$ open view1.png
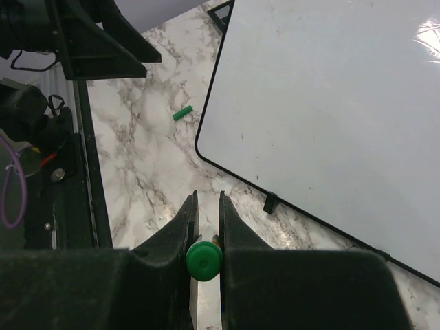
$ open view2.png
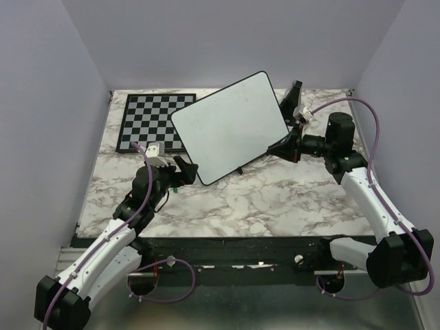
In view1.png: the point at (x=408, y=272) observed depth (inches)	12.5
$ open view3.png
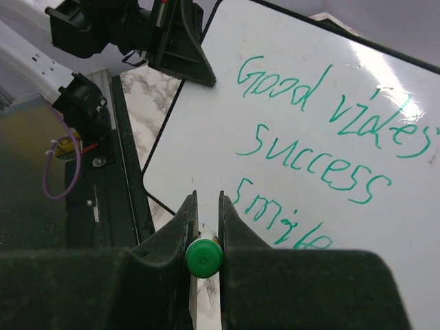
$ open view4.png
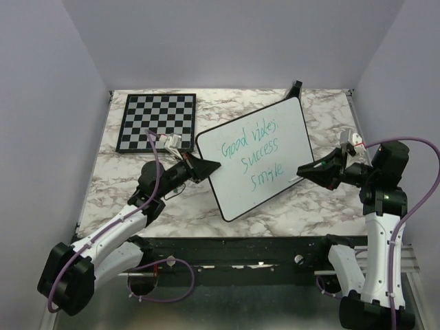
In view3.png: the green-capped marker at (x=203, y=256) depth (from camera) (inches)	3.0
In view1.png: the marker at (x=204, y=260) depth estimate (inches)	3.1
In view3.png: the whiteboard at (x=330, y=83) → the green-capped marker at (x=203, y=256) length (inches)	10.5
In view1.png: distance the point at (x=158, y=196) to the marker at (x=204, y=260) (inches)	15.1
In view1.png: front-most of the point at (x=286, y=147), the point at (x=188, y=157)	point at (x=286, y=147)
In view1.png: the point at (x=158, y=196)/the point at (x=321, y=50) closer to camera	point at (x=321, y=50)
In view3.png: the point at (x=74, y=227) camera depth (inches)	19.8
